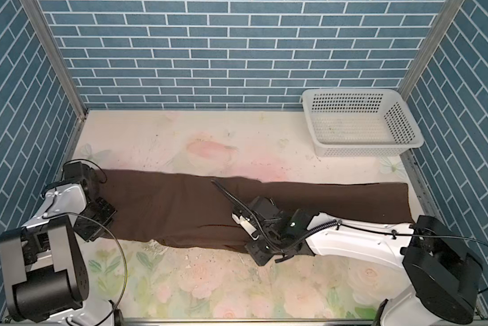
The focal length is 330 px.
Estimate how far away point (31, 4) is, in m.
0.918
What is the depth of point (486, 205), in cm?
83.6
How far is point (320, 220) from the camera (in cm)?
60.6
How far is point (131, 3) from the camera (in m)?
0.946
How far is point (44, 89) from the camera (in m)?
1.029
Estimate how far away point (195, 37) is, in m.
1.034
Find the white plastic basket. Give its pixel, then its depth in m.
(357, 122), 1.202 m
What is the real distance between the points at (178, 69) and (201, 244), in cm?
58.6
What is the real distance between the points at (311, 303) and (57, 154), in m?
0.907
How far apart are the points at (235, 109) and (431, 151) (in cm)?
68.4
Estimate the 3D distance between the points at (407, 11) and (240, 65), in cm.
52.4
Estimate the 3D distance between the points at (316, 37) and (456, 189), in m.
0.606
